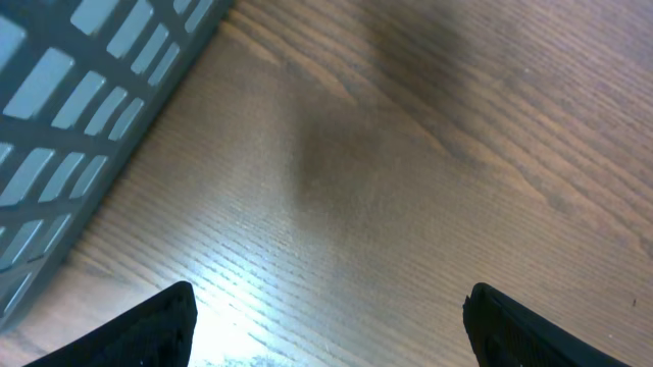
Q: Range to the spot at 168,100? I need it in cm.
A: Roughly 23.0 centimeters
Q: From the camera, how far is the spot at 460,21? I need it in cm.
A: Roughly 24.9 centimeters
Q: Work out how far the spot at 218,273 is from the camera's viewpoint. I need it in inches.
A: Roughly 8.9 inches
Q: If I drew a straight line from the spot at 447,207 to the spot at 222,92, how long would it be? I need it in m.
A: Roughly 0.181 meters
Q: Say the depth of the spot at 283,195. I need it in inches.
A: Roughly 9.1 inches
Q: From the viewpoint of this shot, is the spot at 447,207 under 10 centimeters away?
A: No
